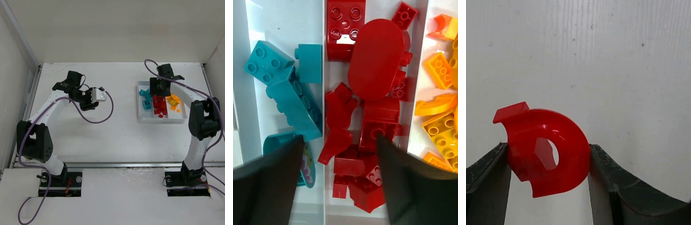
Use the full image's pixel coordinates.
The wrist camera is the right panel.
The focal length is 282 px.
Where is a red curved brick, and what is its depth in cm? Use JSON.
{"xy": [546, 151], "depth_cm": 13.8}
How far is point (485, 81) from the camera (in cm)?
29.1
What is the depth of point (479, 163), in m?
0.114
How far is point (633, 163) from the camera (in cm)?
27.0
